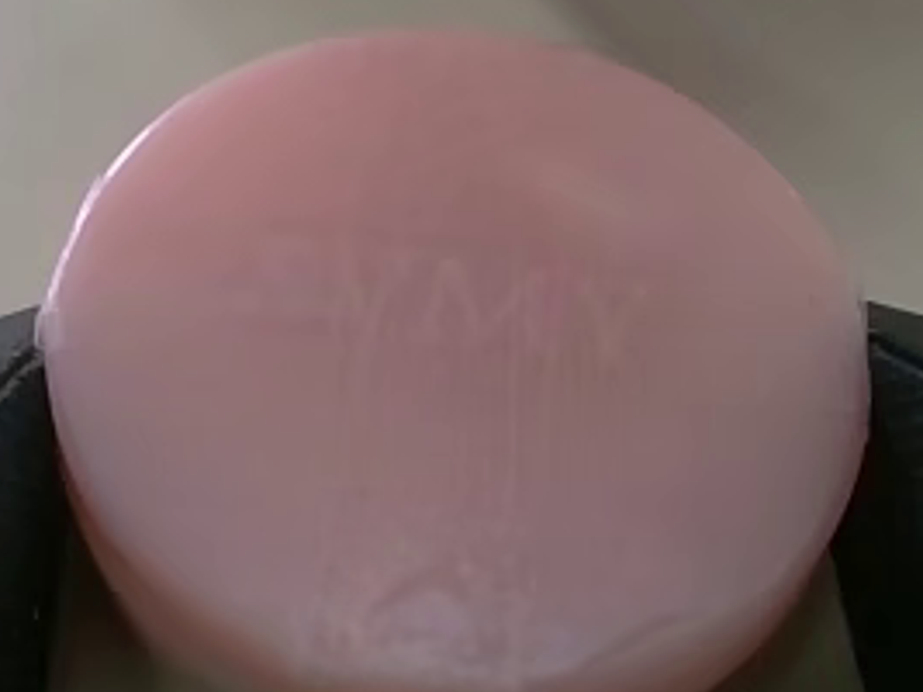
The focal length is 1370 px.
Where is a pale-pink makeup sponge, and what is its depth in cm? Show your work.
Location: (458, 358)
Endpoints: (170, 114), (728, 671)
Size in the image = sqrt((728 - 170)^2 + (671 - 114)^2) = 788 px
Actual size: about 5.3 cm
Distance from the camera = focal length * actual size / size in the image = 1370 * 5.3 / 788 = 9.2 cm
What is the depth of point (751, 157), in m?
0.098
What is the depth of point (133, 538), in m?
0.083
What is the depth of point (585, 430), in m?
0.084
